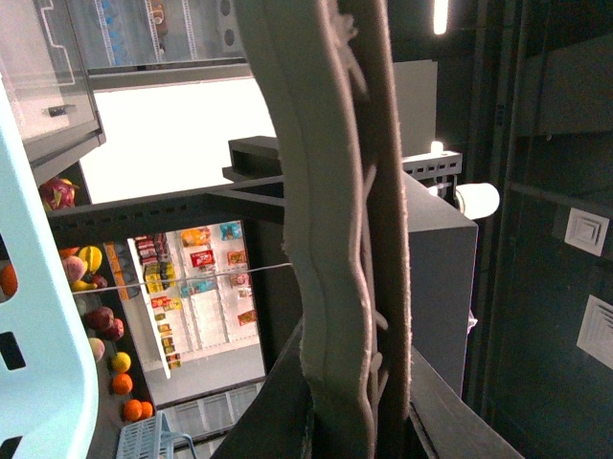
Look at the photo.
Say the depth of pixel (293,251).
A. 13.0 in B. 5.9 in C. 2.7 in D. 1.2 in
C. 2.7 in
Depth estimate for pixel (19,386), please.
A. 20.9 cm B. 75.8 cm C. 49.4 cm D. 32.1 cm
A. 20.9 cm
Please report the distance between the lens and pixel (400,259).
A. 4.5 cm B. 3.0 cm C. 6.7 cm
C. 6.7 cm
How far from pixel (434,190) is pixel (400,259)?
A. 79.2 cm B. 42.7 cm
A. 79.2 cm
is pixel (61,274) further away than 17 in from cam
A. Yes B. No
B. No
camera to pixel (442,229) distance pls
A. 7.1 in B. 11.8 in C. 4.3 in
B. 11.8 in
